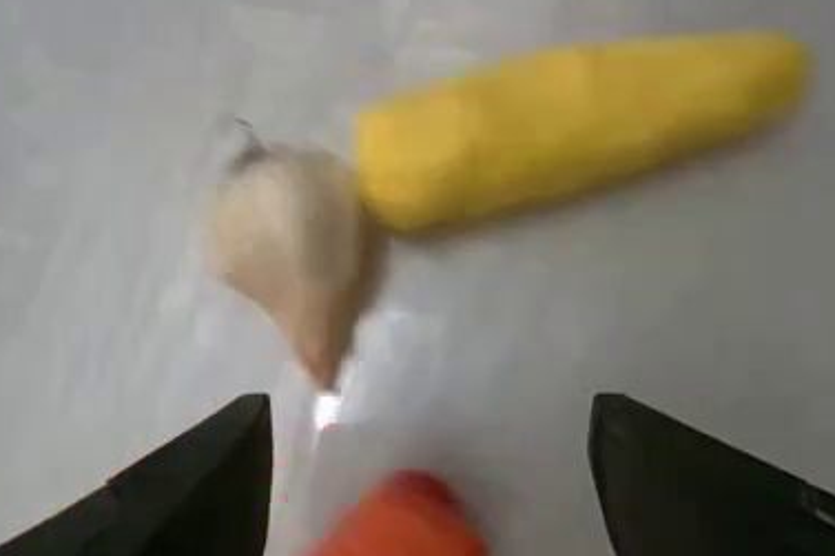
Wrist-cam up/down from the gripper's centerline toward the yellow corn cob near column 528, row 131 = up
tool tip to the yellow corn cob near column 528, row 131 along axis = 86 millimeters
sideways move to the yellow corn cob near column 528, row 131 = right 30 millimeters
